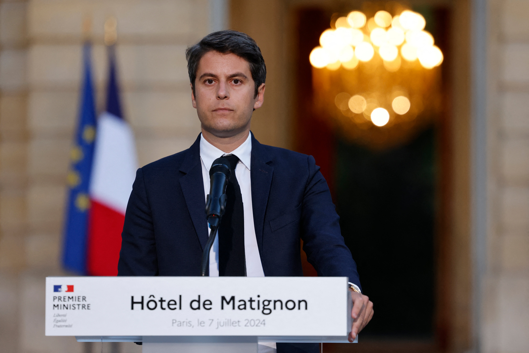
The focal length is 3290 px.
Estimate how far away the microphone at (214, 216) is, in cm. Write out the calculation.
Edges: (221, 157), (207, 275)
Real size parallel to the image plane ≈ 25.5 cm
Size in pixels = √((221 - 207)² + (275 - 157)²) = 119 px
Distance from the camera = focal length × real size / size in pixels = 3290 × 25.5 / 119 = 705.0 cm
